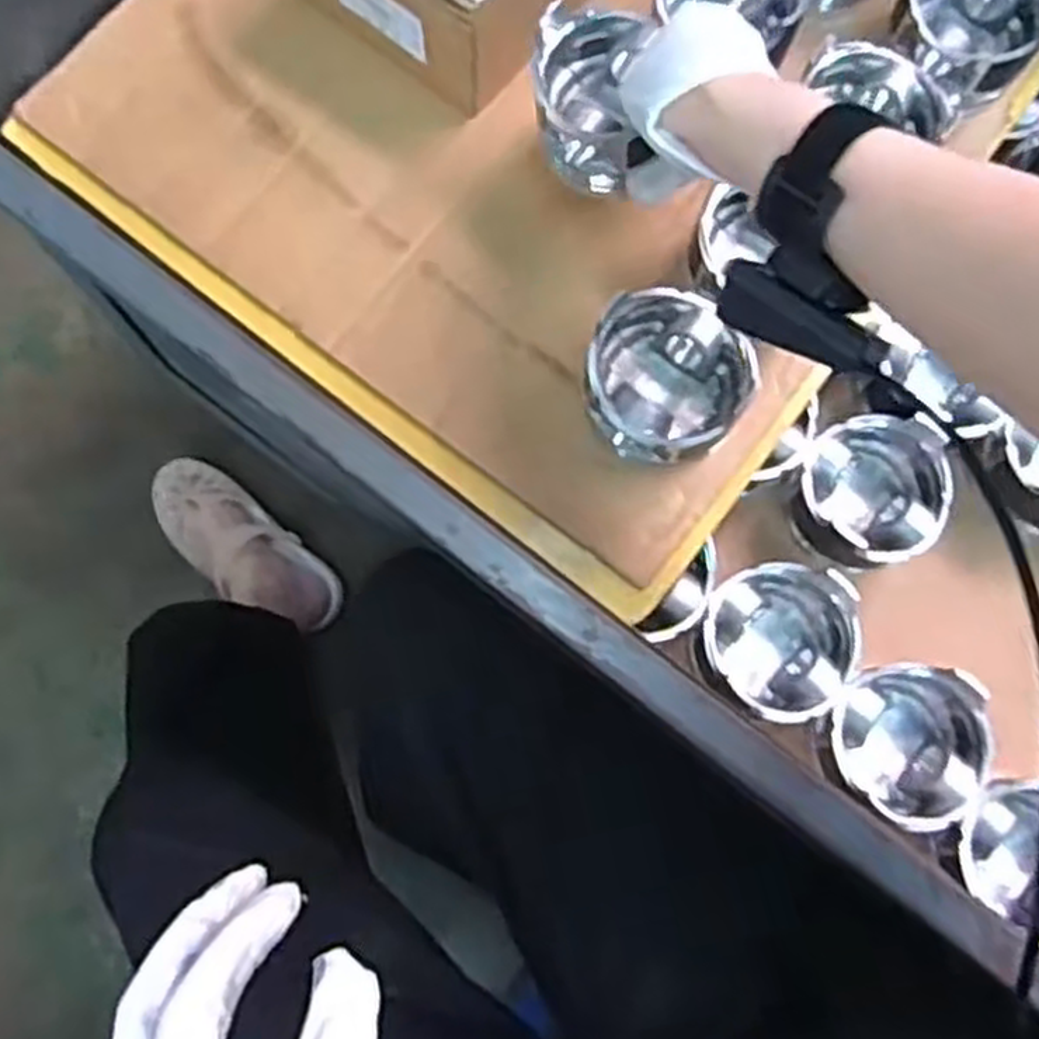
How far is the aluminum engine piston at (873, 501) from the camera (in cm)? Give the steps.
Endpoints: (794, 491), (954, 491)
Physical size ≈ 9.7 cm
Size in pixels = 954 − 794 = 160 px
Focal length ≈ 1020 px
Distance = focal length × physical size ÷ size in pixels = 1020 × 9.7 ÷ 160 = 61.8 cm
